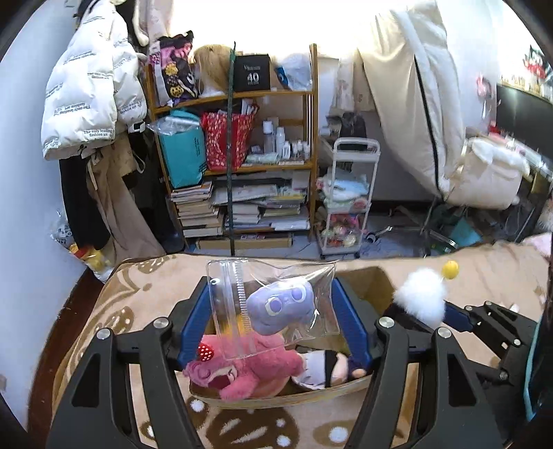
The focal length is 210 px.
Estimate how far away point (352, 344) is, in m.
0.077
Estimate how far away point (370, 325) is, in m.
0.074
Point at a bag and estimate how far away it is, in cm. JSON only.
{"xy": [214, 122], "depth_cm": 76.8}
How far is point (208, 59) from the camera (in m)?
0.641
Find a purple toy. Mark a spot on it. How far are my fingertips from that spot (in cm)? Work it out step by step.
Where the fingertips would meet: at (273, 280), depth ≈ 13.1 cm
Purple toy: at (281, 303), depth ≈ 10.4 cm
Forward = object depth - fingertip depth = 10.4 - 13.1 = -2.7 cm
Right of the fingertips ≈ 0.4 cm
Down from the fingertips ≈ 0.5 cm
Straight-line distance = sqrt(forward^2 + right^2 + down^2) = sqrt((-2.7)^2 + 0.4^2 + 0.5^2) = 2.8 cm
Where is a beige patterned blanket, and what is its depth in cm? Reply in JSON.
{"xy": [173, 276], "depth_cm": 41.2}
